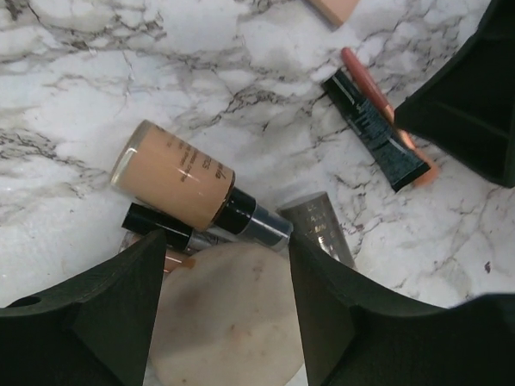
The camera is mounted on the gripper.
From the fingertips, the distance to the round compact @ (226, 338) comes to 2.3 inches.
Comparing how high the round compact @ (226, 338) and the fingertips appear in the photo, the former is lower.
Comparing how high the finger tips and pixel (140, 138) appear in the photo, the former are lower.
